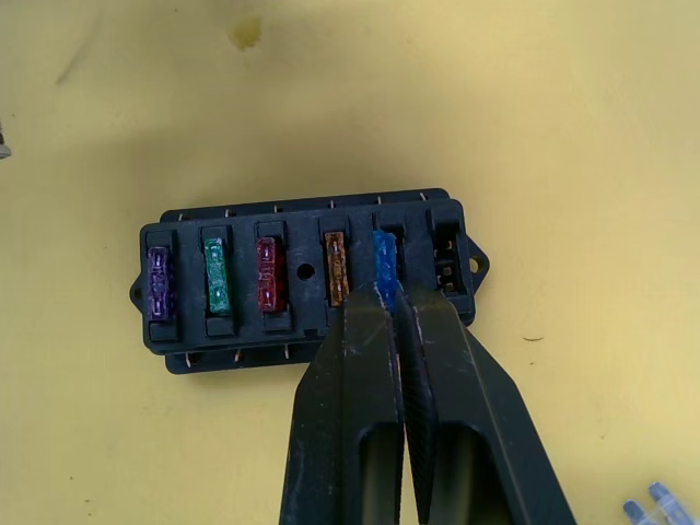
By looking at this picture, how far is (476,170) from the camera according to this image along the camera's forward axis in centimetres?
14.2

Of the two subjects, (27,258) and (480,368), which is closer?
(480,368)

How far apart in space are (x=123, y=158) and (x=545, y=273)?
0.470 ft

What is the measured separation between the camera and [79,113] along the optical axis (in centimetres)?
14.4

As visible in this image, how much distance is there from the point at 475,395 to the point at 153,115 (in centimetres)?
13.6

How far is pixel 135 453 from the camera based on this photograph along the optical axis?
0.13 metres

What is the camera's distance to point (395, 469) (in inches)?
2.42

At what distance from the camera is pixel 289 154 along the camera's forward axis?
143 millimetres

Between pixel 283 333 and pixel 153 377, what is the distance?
1.84 inches

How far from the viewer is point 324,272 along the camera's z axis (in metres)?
0.12

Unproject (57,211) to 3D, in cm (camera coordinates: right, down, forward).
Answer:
(-9.6, -1.5, 13.9)

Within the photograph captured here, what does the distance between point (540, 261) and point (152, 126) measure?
136 millimetres

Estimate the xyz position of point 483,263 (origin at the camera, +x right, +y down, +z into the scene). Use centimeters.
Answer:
(4.1, 0.1, 13.3)

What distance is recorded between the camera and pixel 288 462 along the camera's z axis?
2.24 inches

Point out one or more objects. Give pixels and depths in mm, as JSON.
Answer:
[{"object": "blue fuse", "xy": [383, 259], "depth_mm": 104}]

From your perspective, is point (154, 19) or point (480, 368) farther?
point (154, 19)

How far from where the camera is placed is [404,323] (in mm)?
80
